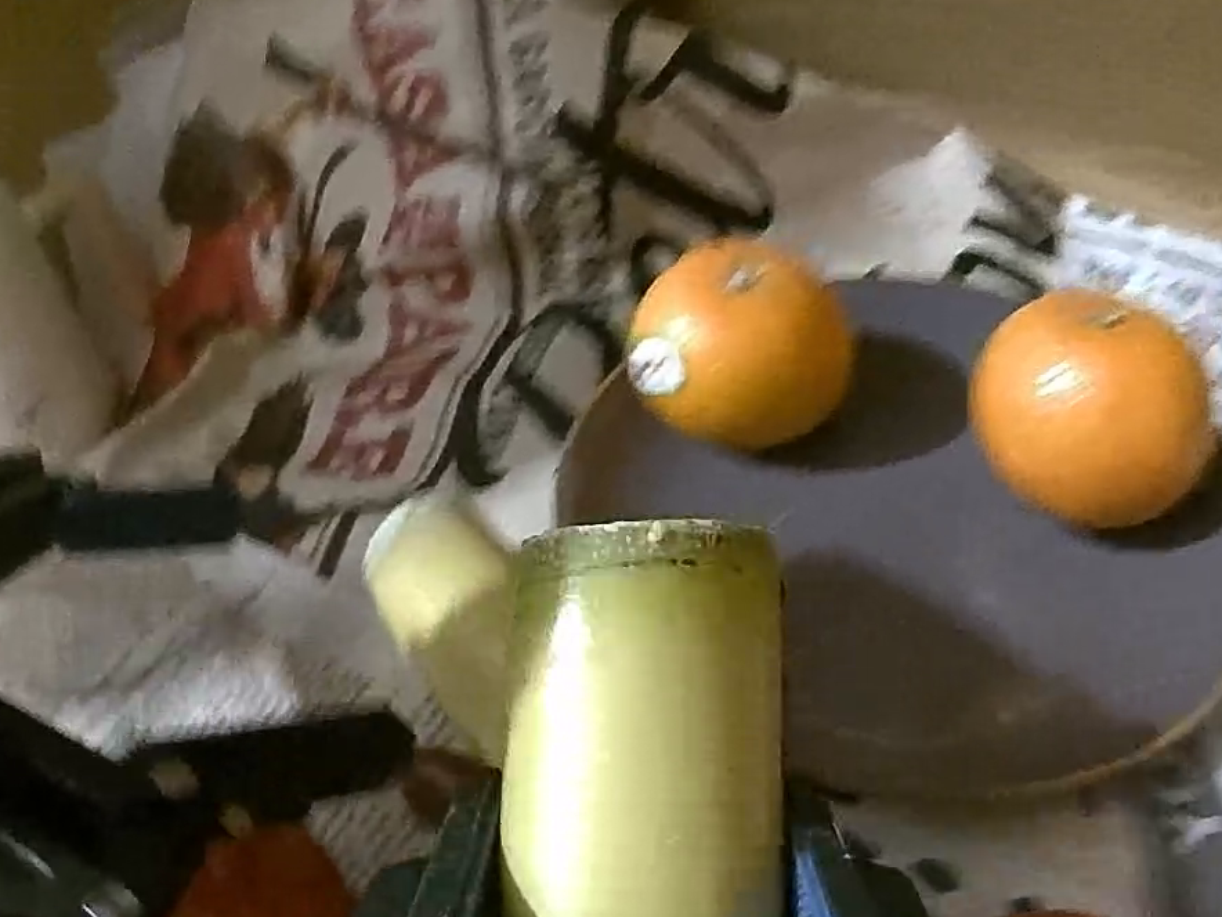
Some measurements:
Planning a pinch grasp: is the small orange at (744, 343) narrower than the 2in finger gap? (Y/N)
N
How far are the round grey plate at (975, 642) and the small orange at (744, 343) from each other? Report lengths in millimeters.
96mm
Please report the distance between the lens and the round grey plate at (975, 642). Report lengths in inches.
7.7in
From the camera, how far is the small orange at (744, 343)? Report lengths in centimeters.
21.6cm
